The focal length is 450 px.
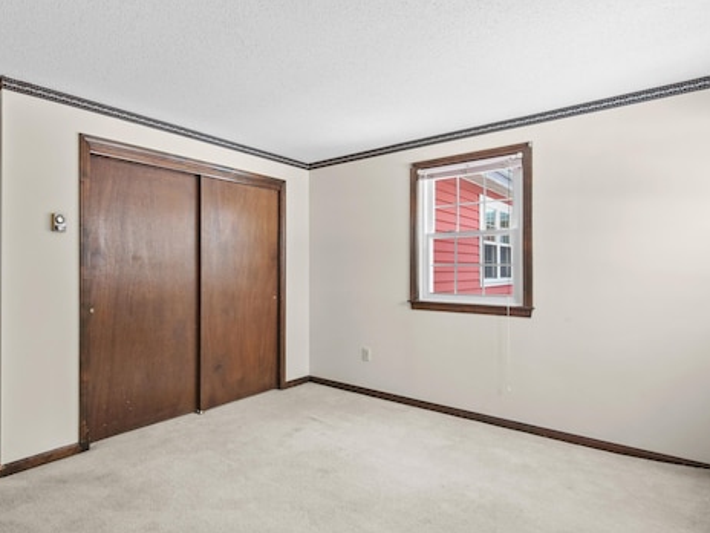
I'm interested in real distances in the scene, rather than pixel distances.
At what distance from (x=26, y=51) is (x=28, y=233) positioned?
3.41ft

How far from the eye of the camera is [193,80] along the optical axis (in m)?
2.68

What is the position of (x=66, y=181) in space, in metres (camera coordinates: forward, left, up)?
(2.78, 1.89, 0.56)

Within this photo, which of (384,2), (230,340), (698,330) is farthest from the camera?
(230,340)

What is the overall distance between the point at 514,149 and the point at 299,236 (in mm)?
2211

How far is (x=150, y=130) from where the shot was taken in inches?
131

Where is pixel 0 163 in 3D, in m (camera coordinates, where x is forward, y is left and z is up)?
(2.50, 2.12, 0.62)

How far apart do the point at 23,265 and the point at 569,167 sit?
3.70 metres

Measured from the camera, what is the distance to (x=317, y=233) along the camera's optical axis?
4795 mm

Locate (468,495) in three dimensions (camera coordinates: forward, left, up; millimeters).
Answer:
(2496, -604, -1239)

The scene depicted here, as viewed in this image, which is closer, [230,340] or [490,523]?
[490,523]

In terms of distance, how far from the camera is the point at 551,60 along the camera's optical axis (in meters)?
2.66

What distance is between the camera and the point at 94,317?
2.99 metres

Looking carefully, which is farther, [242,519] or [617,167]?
[617,167]

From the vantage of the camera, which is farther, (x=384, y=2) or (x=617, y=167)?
(x=617, y=167)

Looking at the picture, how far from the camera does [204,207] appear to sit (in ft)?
12.4

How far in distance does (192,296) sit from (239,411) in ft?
3.49

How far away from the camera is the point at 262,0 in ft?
6.35

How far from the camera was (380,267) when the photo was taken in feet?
14.3

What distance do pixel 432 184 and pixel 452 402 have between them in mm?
1901

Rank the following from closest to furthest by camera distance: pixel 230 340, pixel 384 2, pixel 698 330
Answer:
pixel 384 2 < pixel 698 330 < pixel 230 340

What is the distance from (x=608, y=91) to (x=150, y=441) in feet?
12.7

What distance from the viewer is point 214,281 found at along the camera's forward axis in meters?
3.90
